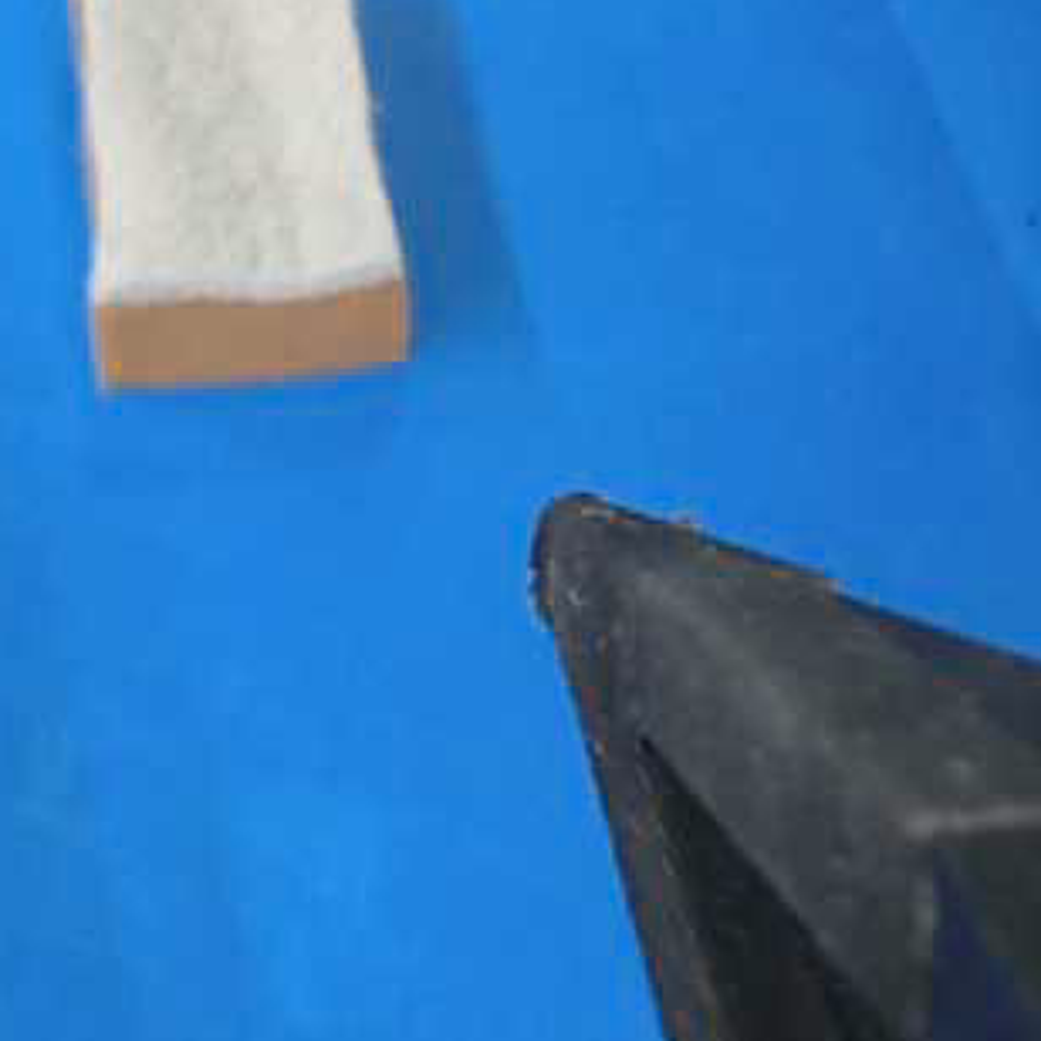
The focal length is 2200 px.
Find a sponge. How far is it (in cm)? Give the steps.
Pixel: (241, 261)
Endpoints: (86, 140), (369, 118)
Span in the image = √((369 − 86)² + (140 − 118)²) = 284 px
Real span ≈ 5.3 cm
Depth = focal length × real span ÷ span in the image = 2200 × 5.3 ÷ 284 = 41.1 cm
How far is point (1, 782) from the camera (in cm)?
35.8
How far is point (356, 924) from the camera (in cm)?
34.2
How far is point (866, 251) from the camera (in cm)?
41.6
